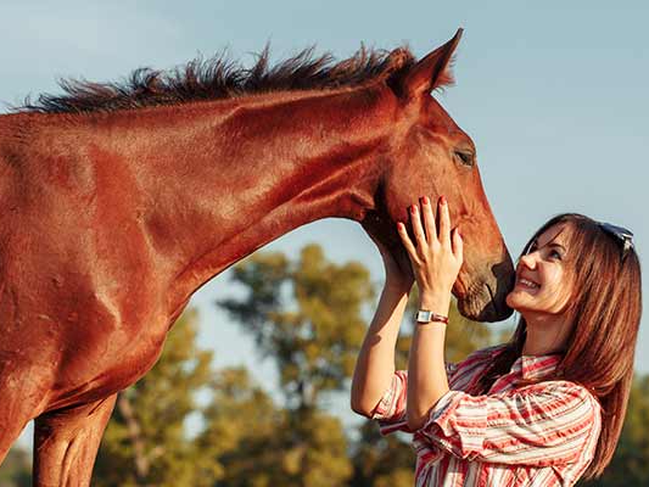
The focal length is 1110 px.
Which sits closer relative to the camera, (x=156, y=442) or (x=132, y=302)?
(x=132, y=302)

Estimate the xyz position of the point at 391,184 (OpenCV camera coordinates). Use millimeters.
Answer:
(349, -308, 5785)

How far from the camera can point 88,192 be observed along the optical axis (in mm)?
5218

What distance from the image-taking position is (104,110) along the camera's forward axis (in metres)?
5.64

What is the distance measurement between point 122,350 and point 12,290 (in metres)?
0.56

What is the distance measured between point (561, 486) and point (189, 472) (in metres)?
31.8

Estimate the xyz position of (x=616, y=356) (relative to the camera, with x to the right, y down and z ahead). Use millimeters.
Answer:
(1310, 505, 4960)

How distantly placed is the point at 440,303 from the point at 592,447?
0.93m

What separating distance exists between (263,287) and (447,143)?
49484mm

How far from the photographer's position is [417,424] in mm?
4917

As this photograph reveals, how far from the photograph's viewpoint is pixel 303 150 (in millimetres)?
5740

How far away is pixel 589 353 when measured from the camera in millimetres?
4957

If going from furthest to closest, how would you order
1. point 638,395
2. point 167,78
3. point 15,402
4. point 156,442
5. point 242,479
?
point 638,395
point 242,479
point 156,442
point 167,78
point 15,402

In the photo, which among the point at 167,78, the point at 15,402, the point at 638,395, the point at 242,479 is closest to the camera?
the point at 15,402

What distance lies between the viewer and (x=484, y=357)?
5716 mm

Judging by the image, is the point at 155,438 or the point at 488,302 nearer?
the point at 488,302

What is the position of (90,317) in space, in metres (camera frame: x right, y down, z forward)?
(-1.05, 0.33, 5.02)

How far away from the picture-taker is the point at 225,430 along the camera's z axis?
123 ft

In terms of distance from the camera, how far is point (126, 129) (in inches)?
218

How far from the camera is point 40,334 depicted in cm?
496

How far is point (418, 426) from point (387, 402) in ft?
2.46

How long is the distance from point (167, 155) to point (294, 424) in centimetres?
4253

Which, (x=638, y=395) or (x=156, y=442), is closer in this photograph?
(x=156, y=442)
